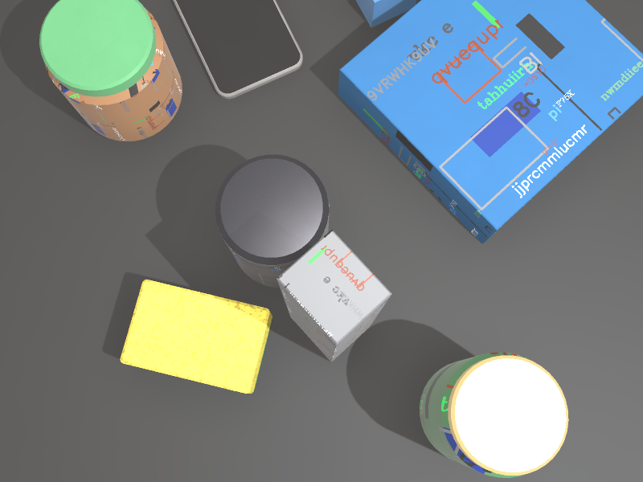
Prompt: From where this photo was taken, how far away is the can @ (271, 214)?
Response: 493mm.

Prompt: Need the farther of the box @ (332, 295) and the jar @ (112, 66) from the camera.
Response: The jar.

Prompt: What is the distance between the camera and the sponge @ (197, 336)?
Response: 546mm.

